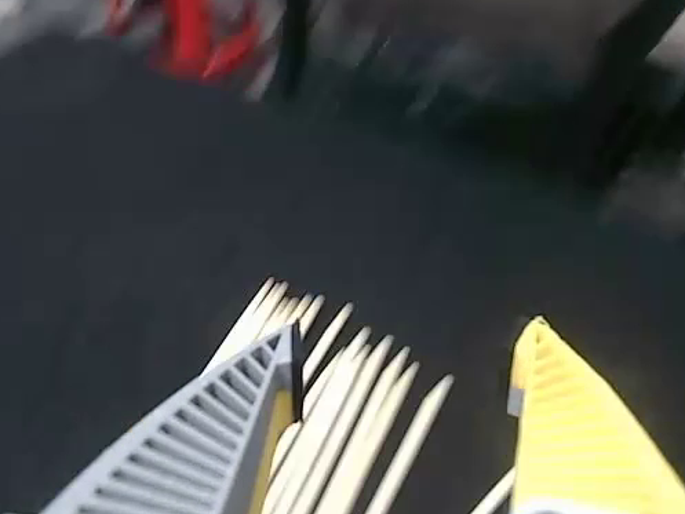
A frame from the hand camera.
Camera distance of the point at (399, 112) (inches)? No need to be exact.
The camera is 28 inches from the point at (399, 112).

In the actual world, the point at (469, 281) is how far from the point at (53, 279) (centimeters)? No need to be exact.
That's roughly 25 centimeters.

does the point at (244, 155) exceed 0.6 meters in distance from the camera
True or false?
False

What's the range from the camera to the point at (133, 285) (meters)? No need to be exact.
Depth: 0.37 meters.

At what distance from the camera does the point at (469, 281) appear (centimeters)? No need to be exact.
Roughly 40 centimeters.

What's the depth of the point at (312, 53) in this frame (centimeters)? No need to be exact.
Estimated at 72 centimeters.

